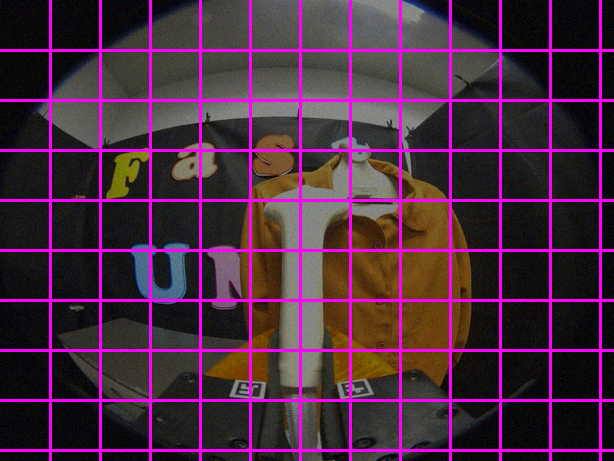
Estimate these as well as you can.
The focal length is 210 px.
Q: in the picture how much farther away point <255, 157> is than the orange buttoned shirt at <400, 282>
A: 60.8 cm
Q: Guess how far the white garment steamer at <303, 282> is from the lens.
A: 13.4 cm
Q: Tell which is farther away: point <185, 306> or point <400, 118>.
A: point <400, 118>
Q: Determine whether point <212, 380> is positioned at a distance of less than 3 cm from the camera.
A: no
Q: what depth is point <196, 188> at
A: 85.5 cm
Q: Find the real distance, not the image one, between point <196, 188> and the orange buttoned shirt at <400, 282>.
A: 91.2 cm
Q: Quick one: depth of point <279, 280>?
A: 31.1 cm
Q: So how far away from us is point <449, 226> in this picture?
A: 35.8 cm
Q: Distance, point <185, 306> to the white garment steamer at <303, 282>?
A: 88.1 cm
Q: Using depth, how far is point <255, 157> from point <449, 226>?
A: 87.0 cm
